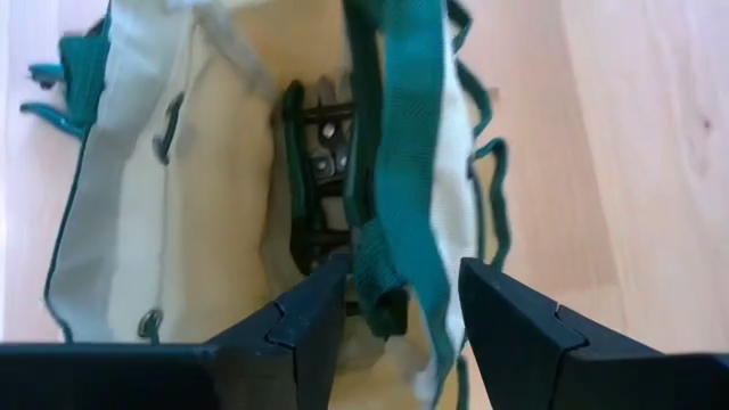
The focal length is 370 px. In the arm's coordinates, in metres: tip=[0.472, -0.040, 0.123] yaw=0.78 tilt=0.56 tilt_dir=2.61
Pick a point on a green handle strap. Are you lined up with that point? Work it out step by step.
Green handle strap: at (382, 286)
Where the gripper would land: (402, 273)
Offset right in the picture ≈ -0.007 m
Offset up in the picture ≈ -0.004 m
Picture right, in the arm's axes = (cos(yaw), sin(yaw)) = (cos(0.78), sin(0.78)) = (0.711, 0.703)
Picture up, in the arm's axes = (-sin(yaw), cos(yaw)) = (-0.703, 0.711)
Move = offset right × picture right + offset up × picture up = -0.007 × (0.711, 0.703) + (-0.004) × (-0.703, 0.711) = (-0.002, -0.008) m
Target = tip + move = (0.472, -0.040) + (-0.002, -0.008) = (0.470, -0.048) m
Distance to move = √((-0.002)² + (-0.008)²) = 0.008 m
Lined up (within 0.02 m)? 0.008 < 0.02, so yes
